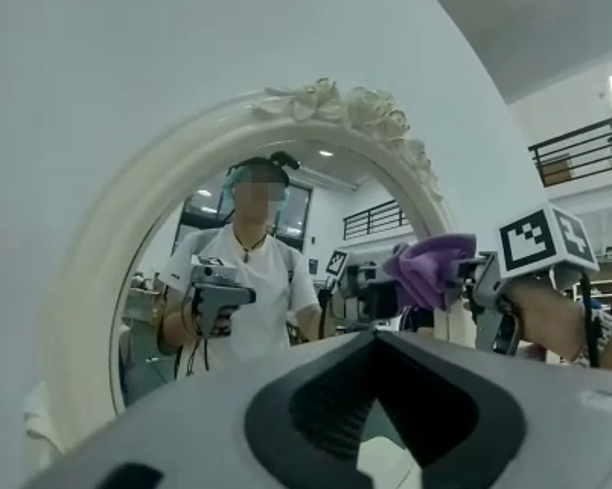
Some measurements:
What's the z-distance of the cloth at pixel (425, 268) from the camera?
around 11.8 in
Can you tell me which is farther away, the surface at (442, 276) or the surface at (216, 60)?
the surface at (442, 276)
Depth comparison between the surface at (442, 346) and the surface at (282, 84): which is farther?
the surface at (282, 84)
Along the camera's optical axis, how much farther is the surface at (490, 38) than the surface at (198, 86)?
around 82.4 in
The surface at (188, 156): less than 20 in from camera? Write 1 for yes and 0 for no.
1
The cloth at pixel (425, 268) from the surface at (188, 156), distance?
around 12.4 in
